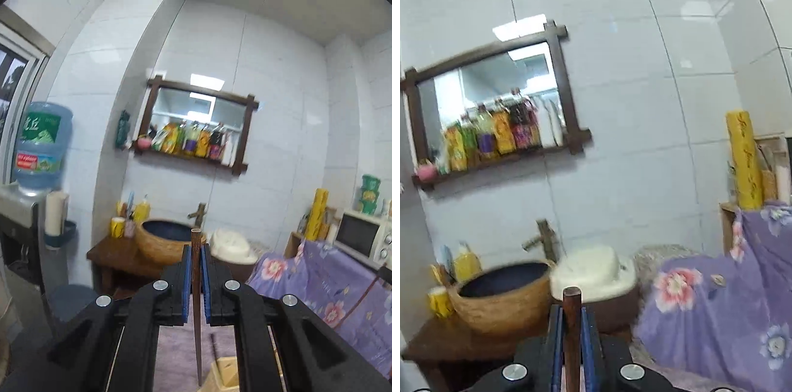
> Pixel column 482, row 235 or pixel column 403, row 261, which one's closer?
pixel column 403, row 261
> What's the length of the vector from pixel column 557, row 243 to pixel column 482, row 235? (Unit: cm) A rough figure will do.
33
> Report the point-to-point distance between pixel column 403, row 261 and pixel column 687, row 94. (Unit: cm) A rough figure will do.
132
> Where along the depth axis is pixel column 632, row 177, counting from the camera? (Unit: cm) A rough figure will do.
120
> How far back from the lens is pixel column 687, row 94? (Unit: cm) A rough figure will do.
118
